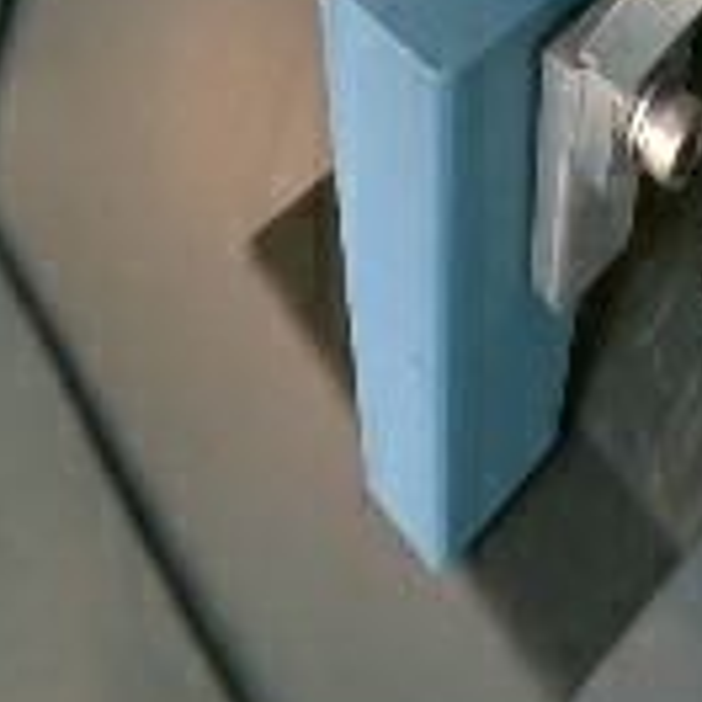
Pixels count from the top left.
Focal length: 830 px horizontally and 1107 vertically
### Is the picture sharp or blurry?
It is rather blurry and low in detail, with soft, blocky edges.

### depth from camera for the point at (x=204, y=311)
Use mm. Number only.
298

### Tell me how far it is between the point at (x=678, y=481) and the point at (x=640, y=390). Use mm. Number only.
18

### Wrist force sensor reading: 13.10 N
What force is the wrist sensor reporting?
The wrist force sensor is reporting 13.10 N.

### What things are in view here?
I can see a blue rectangular block, a silver metal piece, a shiny round-headed screw or bolt, and a grey-brown surface with a dark line across it.

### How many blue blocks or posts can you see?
There is one blue block in view.

